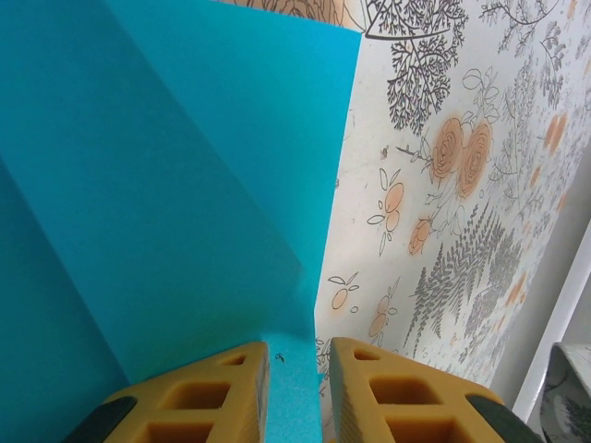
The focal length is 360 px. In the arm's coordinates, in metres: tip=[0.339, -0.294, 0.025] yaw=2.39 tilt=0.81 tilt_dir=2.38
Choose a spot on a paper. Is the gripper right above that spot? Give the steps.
Paper: at (165, 185)
Going straight down, the gripper lands at: (277, 341)
Error right in the image ≈ -0.021 m
Error up in the image ≈ 0.050 m
Image right, in the arm's axes = (cos(yaw), sin(yaw)) = (cos(2.39), sin(2.39)) = (-0.731, 0.683)
Image up, in the arm's axes = (-sin(yaw), cos(yaw)) = (-0.683, -0.731)
Move = error right × image right + error up × image up = -0.021 × (-0.731, 0.683) + 0.050 × (-0.683, -0.731) = (-0.019, -0.051) m
Goal = tip + move = (0.339, -0.294) + (-0.019, -0.051) = (0.320, -0.345) m
Length of the move = √((-0.019)² + (-0.051)²) = 0.054 m
Lined up (within 0.02 m)? 0.054 ≥ 0.02, so no
